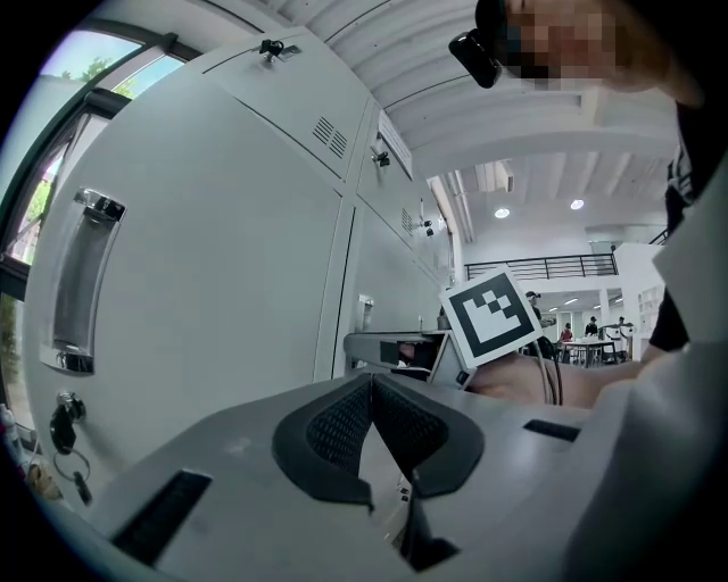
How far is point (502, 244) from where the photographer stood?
504.7 centimetres

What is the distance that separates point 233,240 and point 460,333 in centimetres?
19.6

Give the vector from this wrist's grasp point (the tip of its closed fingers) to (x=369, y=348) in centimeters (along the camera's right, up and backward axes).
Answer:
(-0.6, -1.0, -7.2)

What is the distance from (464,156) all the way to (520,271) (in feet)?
18.353

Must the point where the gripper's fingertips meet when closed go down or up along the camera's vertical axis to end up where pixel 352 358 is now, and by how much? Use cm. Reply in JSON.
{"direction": "down", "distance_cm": 4.5}

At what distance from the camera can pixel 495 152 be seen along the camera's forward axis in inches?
40.19

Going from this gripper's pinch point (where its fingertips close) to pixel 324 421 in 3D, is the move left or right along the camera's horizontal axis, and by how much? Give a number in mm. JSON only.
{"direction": "left", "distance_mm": 25}

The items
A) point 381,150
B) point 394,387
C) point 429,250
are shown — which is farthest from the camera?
point 429,250

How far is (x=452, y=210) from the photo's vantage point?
185.94 inches

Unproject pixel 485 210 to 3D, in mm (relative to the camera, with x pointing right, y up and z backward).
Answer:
(3922, 2661, -4758)

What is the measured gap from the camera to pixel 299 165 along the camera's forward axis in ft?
0.582

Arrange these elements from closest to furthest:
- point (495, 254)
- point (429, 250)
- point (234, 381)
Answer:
point (234, 381)
point (429, 250)
point (495, 254)

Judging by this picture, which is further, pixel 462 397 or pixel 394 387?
pixel 394 387

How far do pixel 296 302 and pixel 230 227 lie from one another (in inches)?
3.78

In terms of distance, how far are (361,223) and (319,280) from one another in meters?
0.135

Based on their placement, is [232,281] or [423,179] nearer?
[232,281]

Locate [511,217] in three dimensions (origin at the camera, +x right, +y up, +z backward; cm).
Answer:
(504.1, 256.1, -470.2)

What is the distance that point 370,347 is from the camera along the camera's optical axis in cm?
18.2

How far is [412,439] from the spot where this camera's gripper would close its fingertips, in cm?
5.1

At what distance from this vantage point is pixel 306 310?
18.6 centimetres

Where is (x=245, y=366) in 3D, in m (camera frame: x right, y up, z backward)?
(-0.105, -0.065, -0.123)

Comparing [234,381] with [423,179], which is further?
[423,179]

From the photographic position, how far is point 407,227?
1.474 feet

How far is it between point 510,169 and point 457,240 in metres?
3.002

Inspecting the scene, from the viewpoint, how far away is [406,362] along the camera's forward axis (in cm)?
16.2

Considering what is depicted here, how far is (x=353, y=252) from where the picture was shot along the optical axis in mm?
258

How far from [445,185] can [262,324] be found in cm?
530.0
